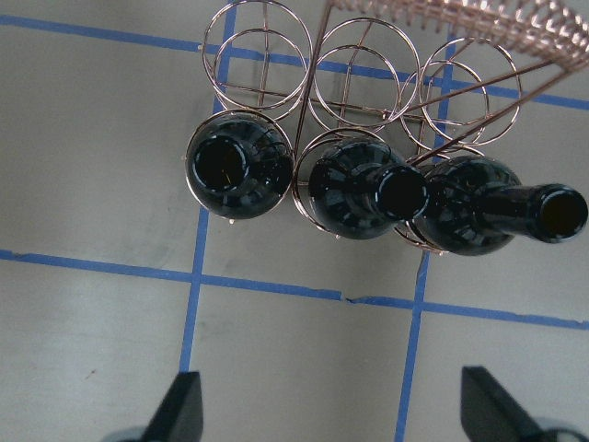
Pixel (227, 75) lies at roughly 44 centimetres from the camera.
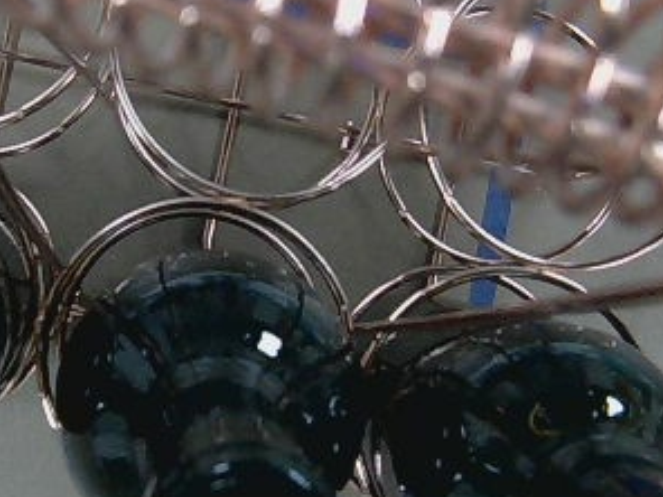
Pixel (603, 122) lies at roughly 8 centimetres from the camera.
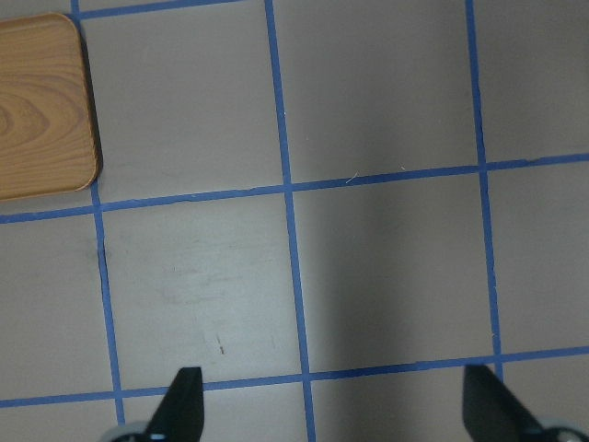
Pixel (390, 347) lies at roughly 53 centimetres from the camera.
